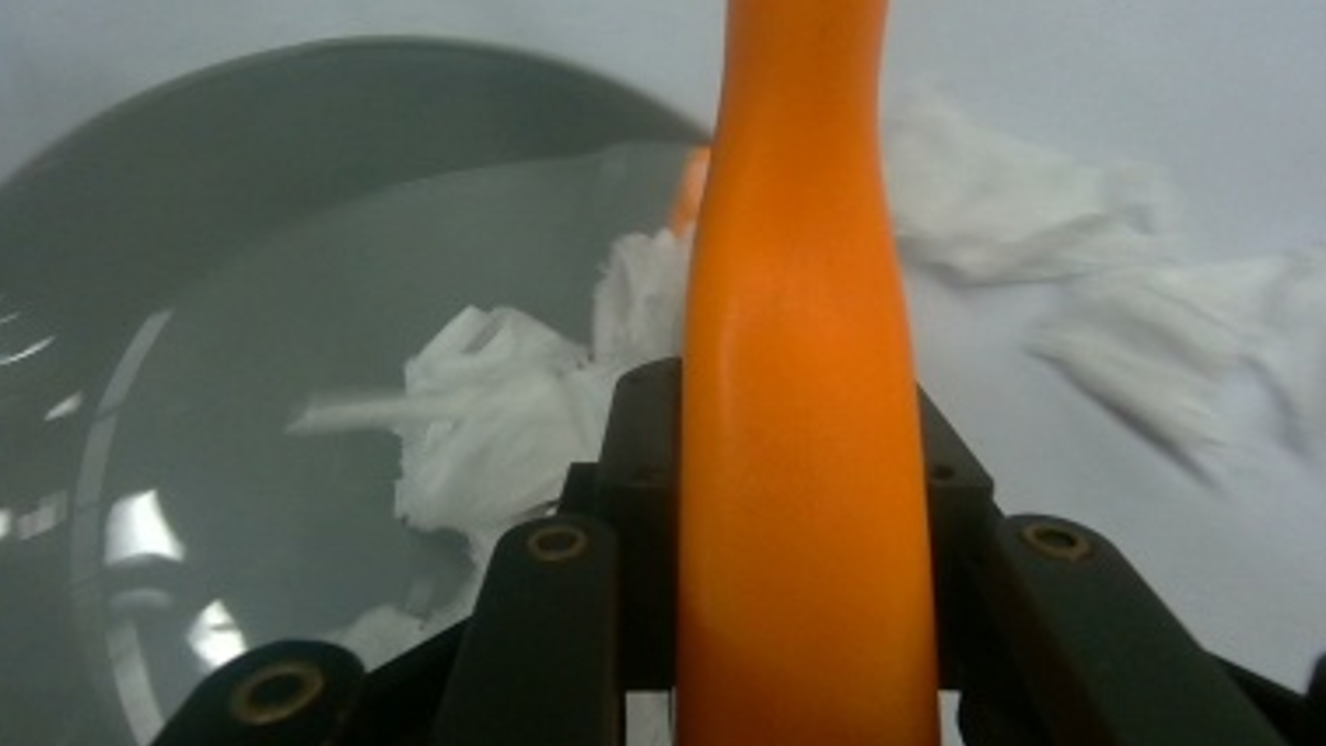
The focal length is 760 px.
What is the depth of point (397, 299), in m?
0.175
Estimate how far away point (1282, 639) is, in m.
0.129
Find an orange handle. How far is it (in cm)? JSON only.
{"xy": [809, 719], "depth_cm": 6.6}
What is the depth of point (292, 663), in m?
0.061
